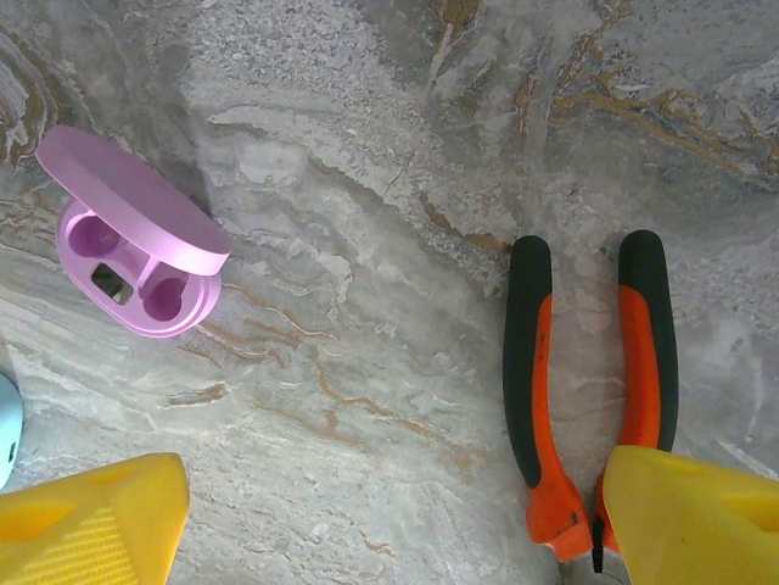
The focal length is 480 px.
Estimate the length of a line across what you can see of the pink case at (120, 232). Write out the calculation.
Actual span ≈ 6.3 cm
Opposite edges: (45, 168), (211, 309)
Span in the image = √((211 - 45)² + (309 - 168)²) = 218 px
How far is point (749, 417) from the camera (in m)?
0.165
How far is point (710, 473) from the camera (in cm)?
7.7
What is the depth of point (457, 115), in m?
0.162
